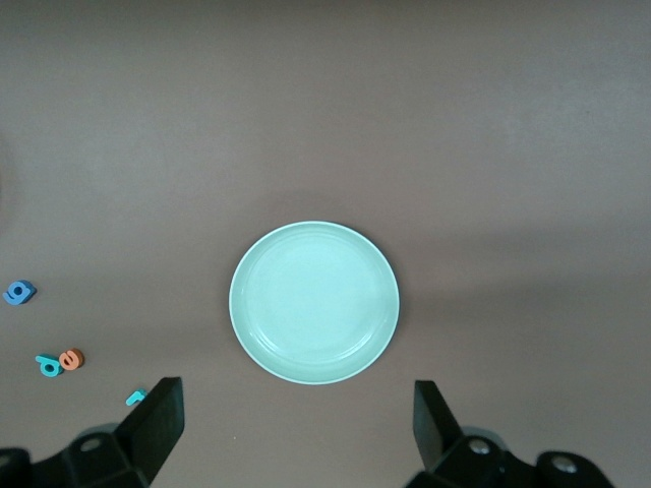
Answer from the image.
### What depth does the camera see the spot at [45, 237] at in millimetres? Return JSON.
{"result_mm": 479}

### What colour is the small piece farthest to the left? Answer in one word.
Blue

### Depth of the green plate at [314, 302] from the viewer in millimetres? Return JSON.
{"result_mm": 480}

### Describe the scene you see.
A round, pale mint-green plate sits empty near the middle of a plain greyish-brown surface. A few small, colourful pieces, some shaped like digits or letters, lie to the left. Two dark gripper fingers reach in from the bottom edge.

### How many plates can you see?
There is one plate.

